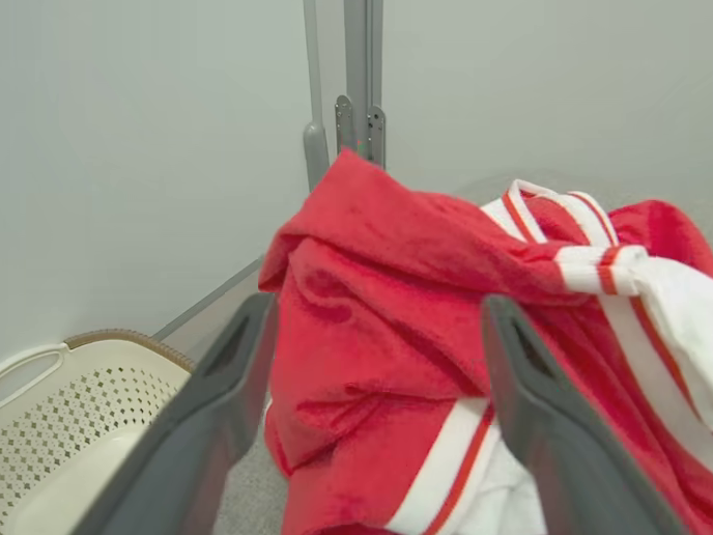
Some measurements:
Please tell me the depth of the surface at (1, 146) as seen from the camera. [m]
The camera is 0.444 m from the surface at (1, 146).
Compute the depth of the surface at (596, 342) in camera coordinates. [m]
The surface at (596, 342) sits about 0.156 m away.
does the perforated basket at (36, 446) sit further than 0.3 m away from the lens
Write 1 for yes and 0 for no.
1
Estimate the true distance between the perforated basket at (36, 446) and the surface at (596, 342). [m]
Close to 0.623 m.
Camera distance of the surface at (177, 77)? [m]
Roughly 0.581 m from the viewpoint.
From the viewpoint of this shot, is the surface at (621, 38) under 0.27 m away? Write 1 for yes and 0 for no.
0
